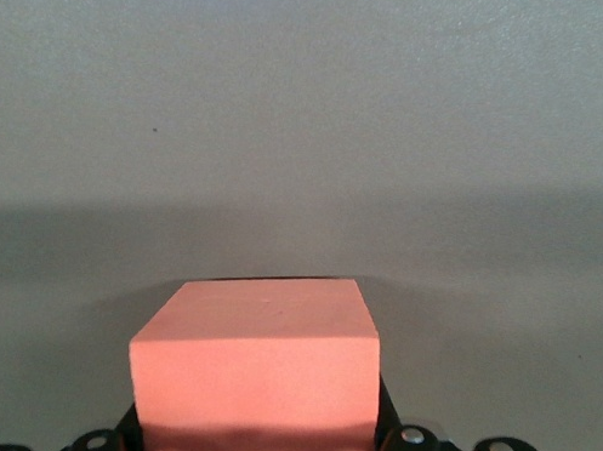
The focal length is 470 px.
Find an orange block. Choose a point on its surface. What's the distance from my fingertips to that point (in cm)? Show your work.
Where the fingertips would meet: pixel (267, 387), depth ≈ 16.4 cm
Orange block: pixel (256, 371), depth ≈ 11.6 cm
Forward = object depth - fingertip depth = 11.6 - 16.4 = -4.8 cm
Right of the fingertips ≈ 0.0 cm
Down from the fingertips ≈ -2.1 cm
Straight-line distance = √(forward² + right² + down²) = √((-4.8)² + 0.0² + (-2.1)²) = 5.2 cm
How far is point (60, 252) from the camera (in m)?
0.18
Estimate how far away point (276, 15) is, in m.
0.16
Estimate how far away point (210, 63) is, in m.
0.17
